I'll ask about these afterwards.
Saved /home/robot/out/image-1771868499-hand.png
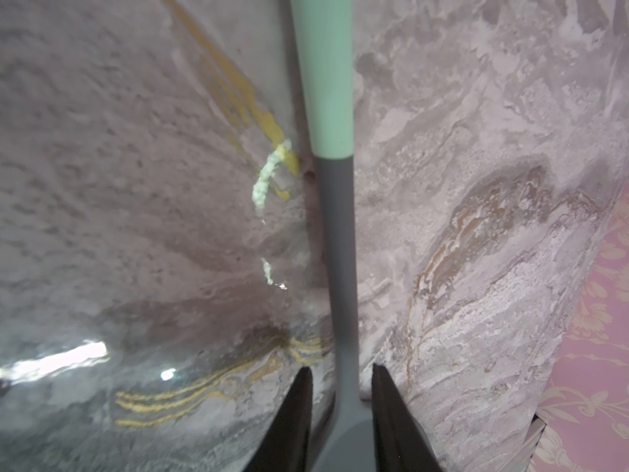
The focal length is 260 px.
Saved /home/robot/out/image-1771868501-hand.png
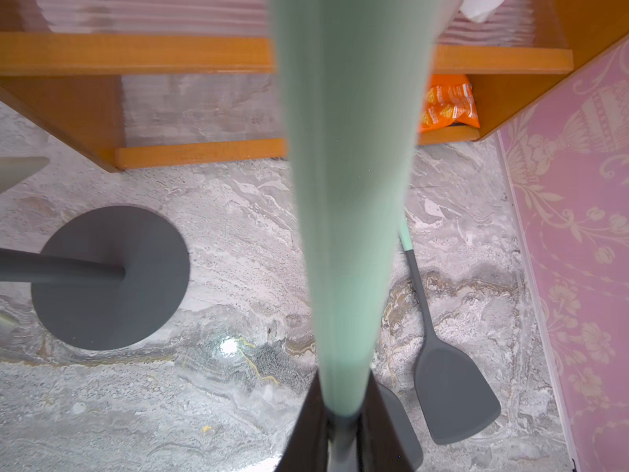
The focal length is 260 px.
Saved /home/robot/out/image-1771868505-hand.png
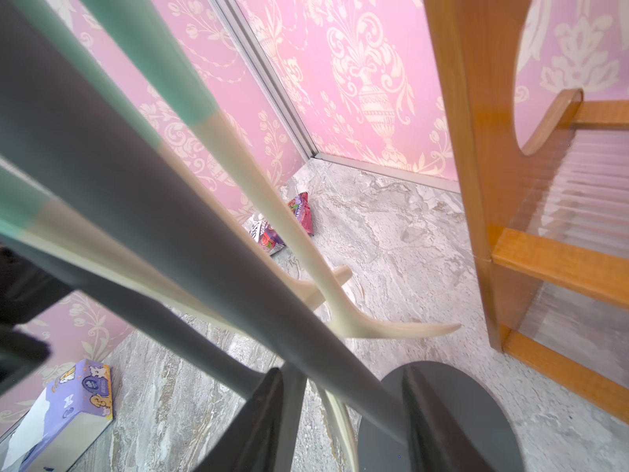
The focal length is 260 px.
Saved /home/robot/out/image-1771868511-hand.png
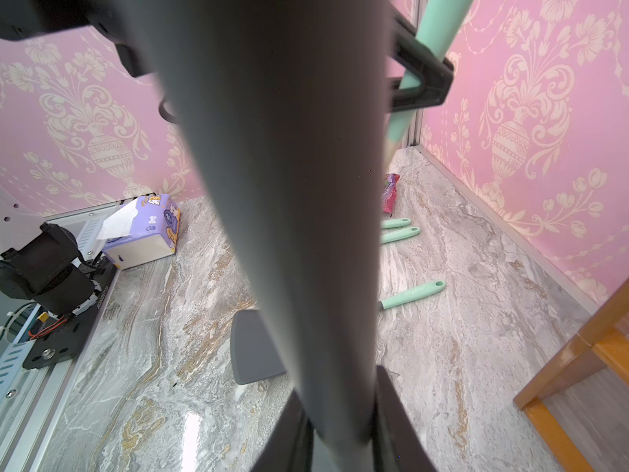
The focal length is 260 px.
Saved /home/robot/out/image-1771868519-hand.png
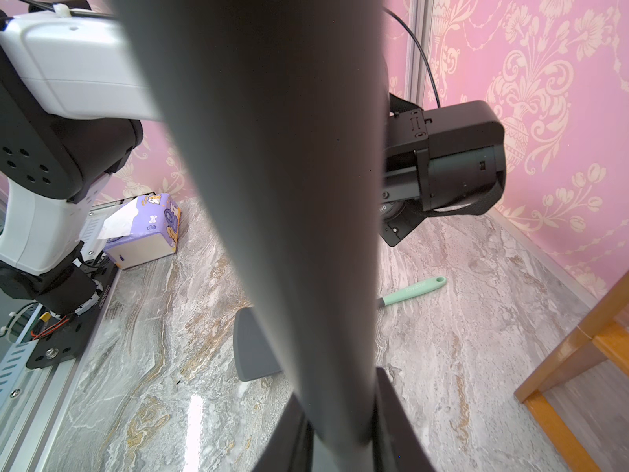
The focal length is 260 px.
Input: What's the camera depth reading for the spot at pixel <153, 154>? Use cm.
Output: 66.9 centimeters
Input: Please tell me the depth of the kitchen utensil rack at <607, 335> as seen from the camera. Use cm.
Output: 16.8 centimeters
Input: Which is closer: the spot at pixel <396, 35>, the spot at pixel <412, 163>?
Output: The spot at pixel <412, 163>
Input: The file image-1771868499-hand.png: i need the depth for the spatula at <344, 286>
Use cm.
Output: 9.8 centimeters
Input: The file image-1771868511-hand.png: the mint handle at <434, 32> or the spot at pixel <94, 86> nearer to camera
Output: The mint handle at <434, 32>
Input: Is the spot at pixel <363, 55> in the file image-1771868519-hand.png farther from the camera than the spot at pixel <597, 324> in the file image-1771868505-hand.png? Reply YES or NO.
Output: NO
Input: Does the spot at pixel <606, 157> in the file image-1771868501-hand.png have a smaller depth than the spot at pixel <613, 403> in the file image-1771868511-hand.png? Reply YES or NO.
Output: NO
